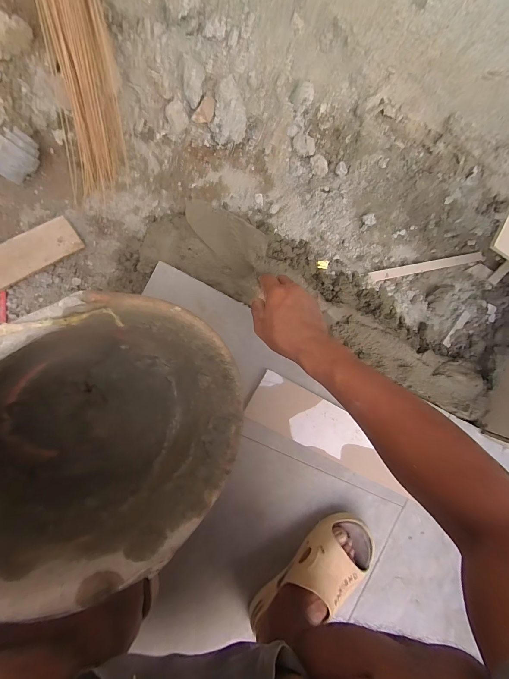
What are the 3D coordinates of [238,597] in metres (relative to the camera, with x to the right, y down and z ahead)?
(-0.028, 0.461, 0.522)

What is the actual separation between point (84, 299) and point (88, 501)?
0.26 m

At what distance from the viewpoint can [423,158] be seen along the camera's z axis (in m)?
0.58

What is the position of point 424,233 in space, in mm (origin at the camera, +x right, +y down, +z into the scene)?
(356, -222, 614)

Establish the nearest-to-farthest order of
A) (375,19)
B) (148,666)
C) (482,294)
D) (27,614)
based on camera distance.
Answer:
1. (27,614)
2. (148,666)
3. (375,19)
4. (482,294)

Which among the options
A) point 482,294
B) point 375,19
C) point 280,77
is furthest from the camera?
point 482,294

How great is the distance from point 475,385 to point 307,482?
0.38 metres

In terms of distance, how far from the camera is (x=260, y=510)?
1.715 feet

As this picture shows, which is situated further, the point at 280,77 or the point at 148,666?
the point at 280,77

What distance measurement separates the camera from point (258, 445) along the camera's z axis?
51.1 centimetres

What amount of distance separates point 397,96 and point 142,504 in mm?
751

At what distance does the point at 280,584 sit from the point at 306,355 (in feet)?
1.43

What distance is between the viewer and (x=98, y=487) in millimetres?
371

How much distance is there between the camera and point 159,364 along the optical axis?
1.358 ft

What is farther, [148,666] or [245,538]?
[245,538]

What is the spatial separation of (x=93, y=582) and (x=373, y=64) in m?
0.80

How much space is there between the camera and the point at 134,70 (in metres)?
0.47

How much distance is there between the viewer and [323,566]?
47.5 cm

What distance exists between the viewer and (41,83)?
46.0 centimetres

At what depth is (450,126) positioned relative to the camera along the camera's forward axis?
1.737ft

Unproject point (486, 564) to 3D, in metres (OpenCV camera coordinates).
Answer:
(0.179, 0.174, 0.226)

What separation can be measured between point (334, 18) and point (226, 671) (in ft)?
2.97

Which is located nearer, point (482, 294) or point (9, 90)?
point (9, 90)
